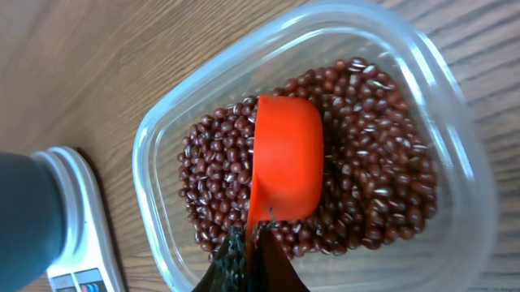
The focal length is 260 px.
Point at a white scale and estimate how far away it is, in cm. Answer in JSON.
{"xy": [84, 270], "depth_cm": 30.9}
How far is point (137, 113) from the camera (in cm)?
27.4
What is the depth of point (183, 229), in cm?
24.5
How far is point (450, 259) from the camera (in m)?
0.136
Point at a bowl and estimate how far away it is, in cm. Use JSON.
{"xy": [367, 27], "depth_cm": 14.6}
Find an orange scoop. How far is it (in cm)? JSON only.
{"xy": [288, 157], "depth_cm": 11.0}
